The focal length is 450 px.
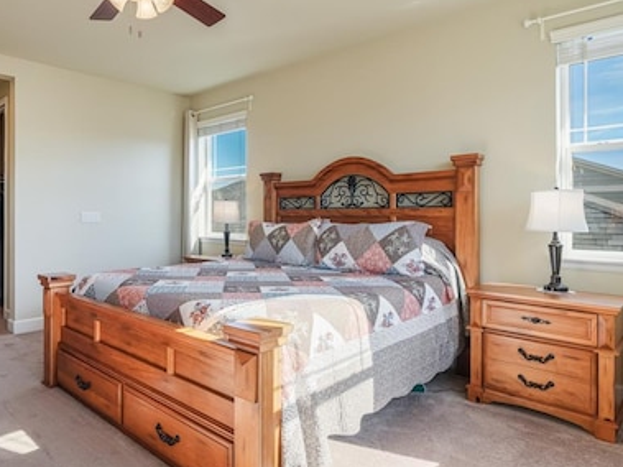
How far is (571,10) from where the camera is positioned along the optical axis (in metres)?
2.96

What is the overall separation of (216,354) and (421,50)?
291 cm

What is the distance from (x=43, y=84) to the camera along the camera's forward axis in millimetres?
4130

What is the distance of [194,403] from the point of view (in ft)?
5.94

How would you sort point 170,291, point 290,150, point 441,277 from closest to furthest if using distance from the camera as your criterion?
point 170,291 → point 441,277 → point 290,150

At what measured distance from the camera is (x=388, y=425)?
2.52m

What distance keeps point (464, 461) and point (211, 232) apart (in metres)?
3.88

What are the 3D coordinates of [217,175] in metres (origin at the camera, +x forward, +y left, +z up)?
(5.29, 1.16, 0.71)

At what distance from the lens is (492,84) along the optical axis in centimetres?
327

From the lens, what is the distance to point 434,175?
11.3 feet

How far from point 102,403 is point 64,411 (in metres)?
0.30

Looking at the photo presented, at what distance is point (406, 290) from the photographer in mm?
2588

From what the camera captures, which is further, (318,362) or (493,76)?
(493,76)

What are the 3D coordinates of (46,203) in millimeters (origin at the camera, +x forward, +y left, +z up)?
(4188, 2678, 306)

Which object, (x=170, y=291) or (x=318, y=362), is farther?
(x=170, y=291)

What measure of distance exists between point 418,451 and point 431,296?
0.87 m

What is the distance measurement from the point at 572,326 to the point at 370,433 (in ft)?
3.87

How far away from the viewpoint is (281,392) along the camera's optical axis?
161 cm

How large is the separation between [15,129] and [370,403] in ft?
13.2

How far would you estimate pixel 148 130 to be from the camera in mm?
5084

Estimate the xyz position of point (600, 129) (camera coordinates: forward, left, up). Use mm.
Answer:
(2983, -1744, 646)

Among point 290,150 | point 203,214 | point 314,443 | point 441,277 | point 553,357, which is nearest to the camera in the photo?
point 314,443
